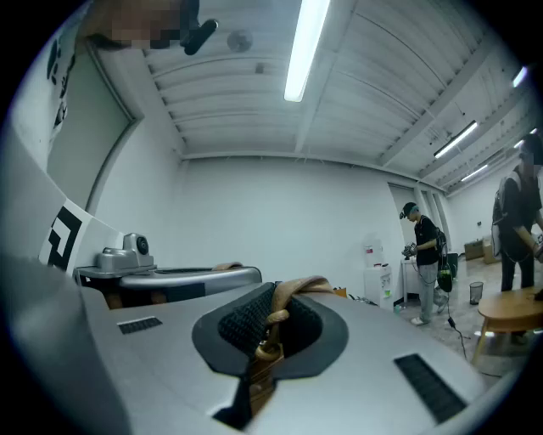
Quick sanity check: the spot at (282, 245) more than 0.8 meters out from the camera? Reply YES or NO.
YES.
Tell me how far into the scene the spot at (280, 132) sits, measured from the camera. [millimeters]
~1802 millimeters.
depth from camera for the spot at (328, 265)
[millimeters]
~1718 millimeters.
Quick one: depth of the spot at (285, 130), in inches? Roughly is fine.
~70 inches.
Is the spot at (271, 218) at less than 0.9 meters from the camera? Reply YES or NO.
NO.
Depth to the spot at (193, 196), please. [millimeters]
~1877 millimeters.
